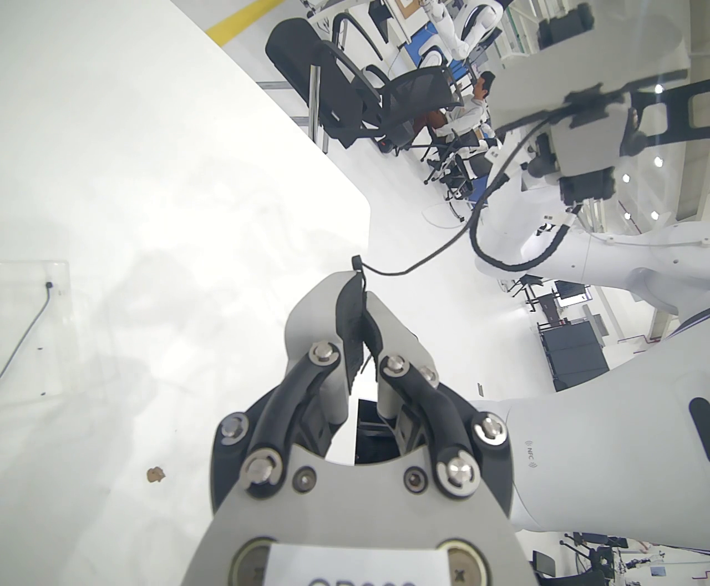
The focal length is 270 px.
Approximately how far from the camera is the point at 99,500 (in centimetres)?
17.2

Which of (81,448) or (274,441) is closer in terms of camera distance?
(274,441)

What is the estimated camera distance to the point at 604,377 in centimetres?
38.2

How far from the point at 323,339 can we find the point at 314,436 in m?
0.032

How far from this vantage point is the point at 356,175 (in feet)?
7.307

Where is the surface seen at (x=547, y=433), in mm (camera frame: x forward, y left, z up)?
(388, -282, -214)

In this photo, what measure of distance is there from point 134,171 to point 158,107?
104 mm

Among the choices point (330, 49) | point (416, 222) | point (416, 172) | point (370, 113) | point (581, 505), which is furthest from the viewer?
point (416, 172)

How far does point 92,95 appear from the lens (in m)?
0.242

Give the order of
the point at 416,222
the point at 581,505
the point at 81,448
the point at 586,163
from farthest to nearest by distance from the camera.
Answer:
the point at 416,222 → the point at 581,505 → the point at 81,448 → the point at 586,163

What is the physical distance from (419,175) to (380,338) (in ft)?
12.212

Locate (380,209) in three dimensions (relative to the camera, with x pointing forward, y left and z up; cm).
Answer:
(237.2, -17.3, 75.1)

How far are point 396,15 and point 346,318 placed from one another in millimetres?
2218

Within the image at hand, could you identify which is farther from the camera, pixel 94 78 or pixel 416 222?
pixel 416 222

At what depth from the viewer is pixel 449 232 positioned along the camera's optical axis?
3579mm

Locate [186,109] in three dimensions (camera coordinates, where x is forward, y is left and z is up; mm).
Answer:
(328, 227, 238)

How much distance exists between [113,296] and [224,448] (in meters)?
0.236

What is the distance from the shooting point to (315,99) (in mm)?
865

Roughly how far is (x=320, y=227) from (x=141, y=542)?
43.5cm

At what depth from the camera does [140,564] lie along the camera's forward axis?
0.175m

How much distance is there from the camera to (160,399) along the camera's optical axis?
0.222 m

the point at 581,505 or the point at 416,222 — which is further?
the point at 416,222

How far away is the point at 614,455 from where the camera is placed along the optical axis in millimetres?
308
